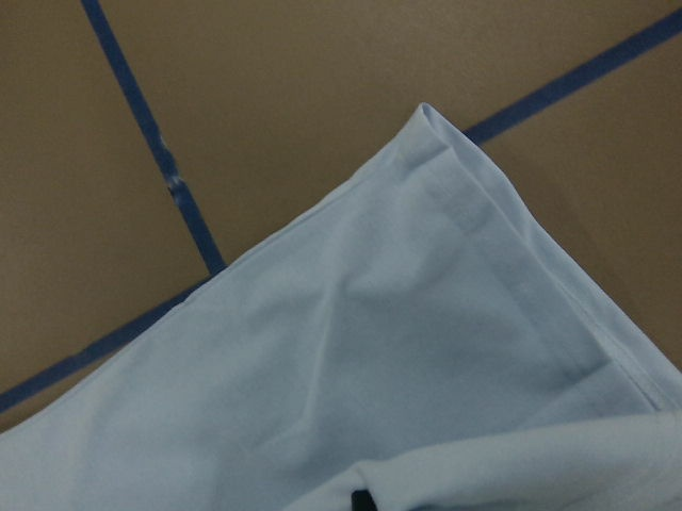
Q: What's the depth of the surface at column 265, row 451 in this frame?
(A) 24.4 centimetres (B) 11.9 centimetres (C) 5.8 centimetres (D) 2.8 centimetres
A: (A)
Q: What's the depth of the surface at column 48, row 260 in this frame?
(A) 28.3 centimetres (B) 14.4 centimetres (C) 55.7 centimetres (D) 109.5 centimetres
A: (A)
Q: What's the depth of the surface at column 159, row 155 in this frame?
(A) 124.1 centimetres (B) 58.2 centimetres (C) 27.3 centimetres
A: (C)
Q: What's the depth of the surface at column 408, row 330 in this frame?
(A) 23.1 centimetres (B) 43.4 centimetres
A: (A)
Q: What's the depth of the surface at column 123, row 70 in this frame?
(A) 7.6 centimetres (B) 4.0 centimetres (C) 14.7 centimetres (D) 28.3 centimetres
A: (D)
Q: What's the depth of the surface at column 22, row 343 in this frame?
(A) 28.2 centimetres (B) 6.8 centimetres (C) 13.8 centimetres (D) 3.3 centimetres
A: (A)
